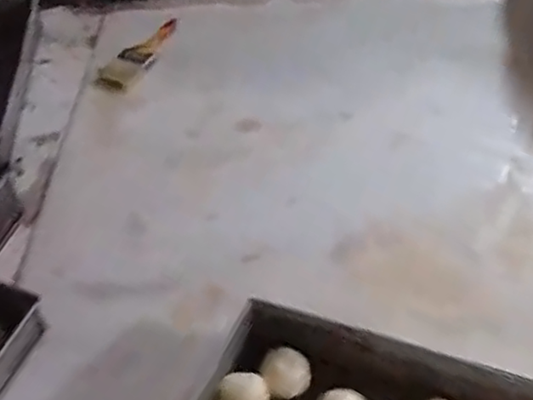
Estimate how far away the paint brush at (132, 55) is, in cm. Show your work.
Opposite edges: (100, 86), (176, 18)
Real span across the view ≈ 17.8 cm
Apparent span = √((176 - 100)² + (86 - 18)²) = 102 px
Focal length ≈ 650 px
Distance from the camera = focal length · real span / apparent span = 650 · 17.8 / 102 = 113.4 cm
